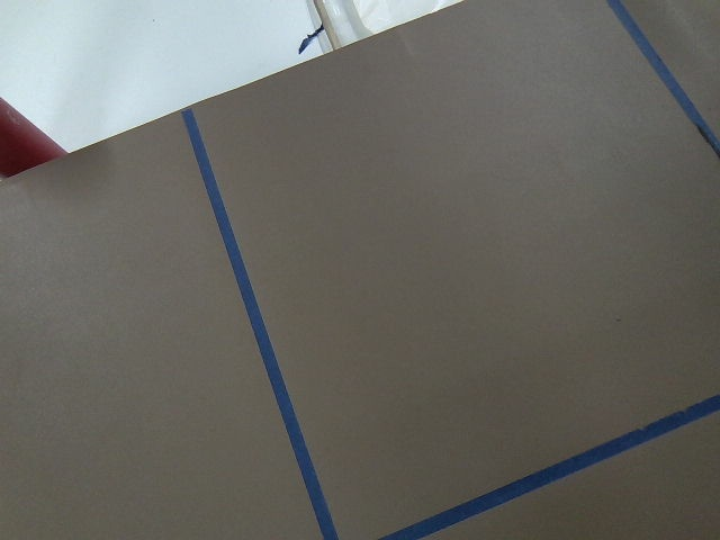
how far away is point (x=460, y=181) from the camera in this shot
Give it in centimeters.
Point (x=460, y=181) sits about 44.5 centimeters away.

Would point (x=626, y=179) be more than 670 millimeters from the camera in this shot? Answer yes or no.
no

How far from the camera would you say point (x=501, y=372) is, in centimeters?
It's roughly 39.8 centimeters from the lens.

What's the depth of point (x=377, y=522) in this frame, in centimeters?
Roughly 37.7 centimeters.

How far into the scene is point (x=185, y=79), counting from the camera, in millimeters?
Point (x=185, y=79) sits about 611 millimeters away.

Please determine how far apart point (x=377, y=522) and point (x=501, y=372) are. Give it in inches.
Around 5.6 inches.

